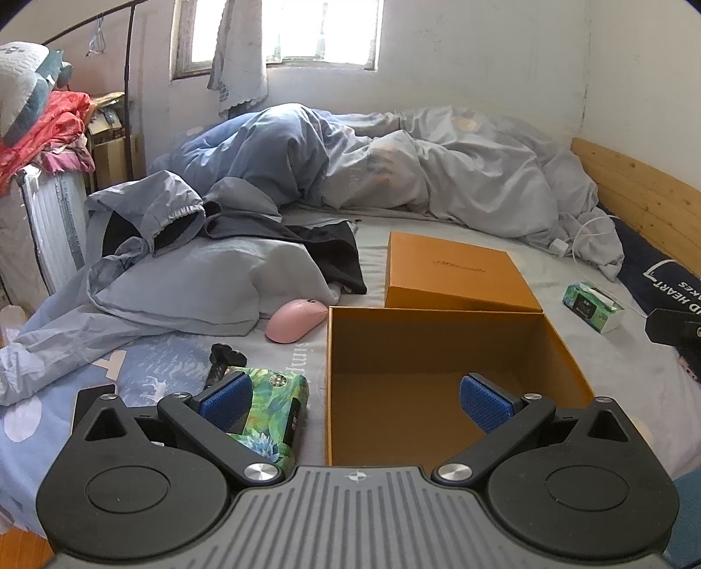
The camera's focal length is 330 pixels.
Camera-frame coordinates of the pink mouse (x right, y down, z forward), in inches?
(-3.6, 1.5, 18.2)
